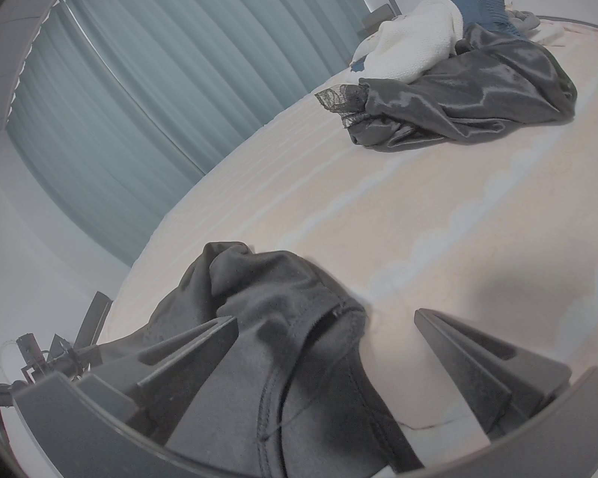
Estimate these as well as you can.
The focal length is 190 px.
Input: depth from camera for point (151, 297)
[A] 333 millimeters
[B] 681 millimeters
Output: [A]
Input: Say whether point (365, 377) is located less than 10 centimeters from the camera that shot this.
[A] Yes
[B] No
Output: [A]
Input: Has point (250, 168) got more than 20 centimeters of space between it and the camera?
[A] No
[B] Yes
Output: [B]
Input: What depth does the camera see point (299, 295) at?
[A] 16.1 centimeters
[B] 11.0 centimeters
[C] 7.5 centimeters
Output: [B]
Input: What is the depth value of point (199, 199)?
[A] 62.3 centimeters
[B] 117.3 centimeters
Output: [A]
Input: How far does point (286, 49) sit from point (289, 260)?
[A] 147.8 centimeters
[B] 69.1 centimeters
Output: [A]
